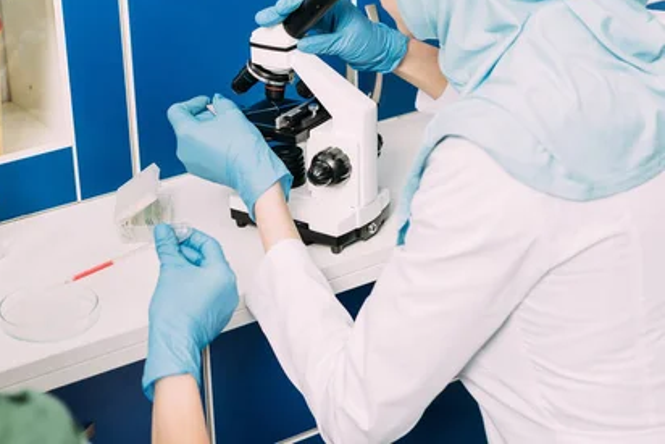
Q: Estimate the camera's range to the blue latex glove at x=186, y=304.
A: 1.7 meters
Q: Let me know the depth of the petri dish at x=49, y=314.
A: 1.7 meters
Q: At what distance from the camera does the pipette at x=108, y=263 appear?
A: 1.8 meters
